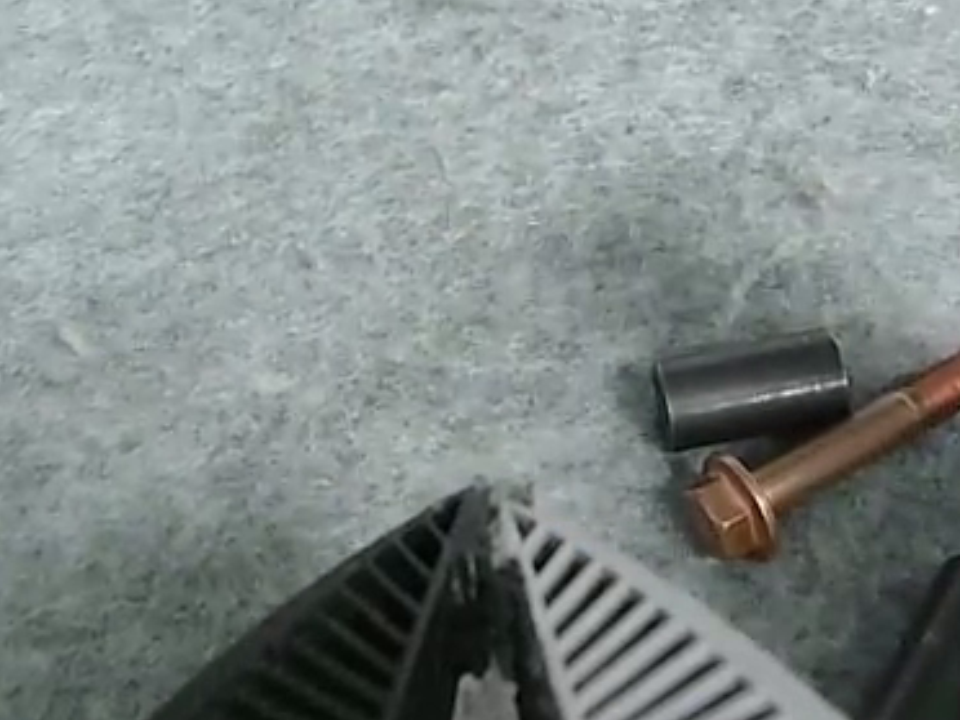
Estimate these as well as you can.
Question: please estimate depth for the bolt at (855, 442)
Tell me briefly.
Answer: Estimated at 8.0 in.

Question: please estimate depth for the sleeve at (752, 390)
Tell me briefly.
Answer: Estimated at 8.1 in.

Question: How far should the jaws open to grab the sleeve at (752, 390)? Tell me briefly.
Answer: I'd put it at 0.7 in.

Question: How long is the sleeve at (752, 390), as best you can tell? Tell me briefly.
Answer: I make the sleeve at (752, 390) about 1.3 in.

